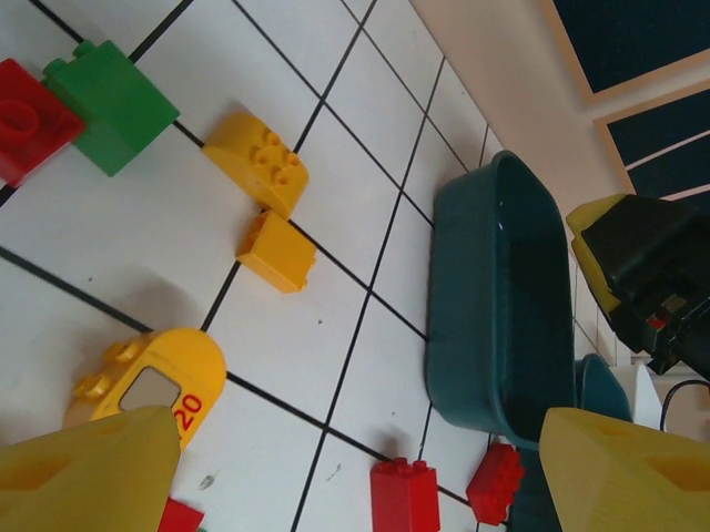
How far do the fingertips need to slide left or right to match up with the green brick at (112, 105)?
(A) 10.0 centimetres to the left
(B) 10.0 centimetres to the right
A
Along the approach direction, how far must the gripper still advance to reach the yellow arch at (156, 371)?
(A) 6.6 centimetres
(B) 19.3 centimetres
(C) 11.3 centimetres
A
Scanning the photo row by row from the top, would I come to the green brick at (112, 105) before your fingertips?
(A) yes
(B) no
A
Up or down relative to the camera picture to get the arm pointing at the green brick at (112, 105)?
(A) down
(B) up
B
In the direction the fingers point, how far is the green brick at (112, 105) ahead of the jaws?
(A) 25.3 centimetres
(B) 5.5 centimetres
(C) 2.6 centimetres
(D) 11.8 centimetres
D
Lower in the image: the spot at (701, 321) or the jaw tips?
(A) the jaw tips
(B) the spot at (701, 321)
A
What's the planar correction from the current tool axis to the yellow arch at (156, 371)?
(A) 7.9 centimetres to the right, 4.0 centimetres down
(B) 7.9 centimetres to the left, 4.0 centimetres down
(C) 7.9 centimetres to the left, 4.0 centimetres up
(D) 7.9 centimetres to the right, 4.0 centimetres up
B
